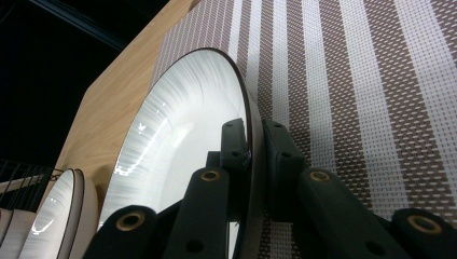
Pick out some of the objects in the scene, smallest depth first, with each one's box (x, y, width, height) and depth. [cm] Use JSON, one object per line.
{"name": "striped woven placemat", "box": [152, 0, 305, 258], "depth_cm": 10.3}
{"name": "black wire dish rack", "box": [0, 159, 63, 54], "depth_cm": 45.8}

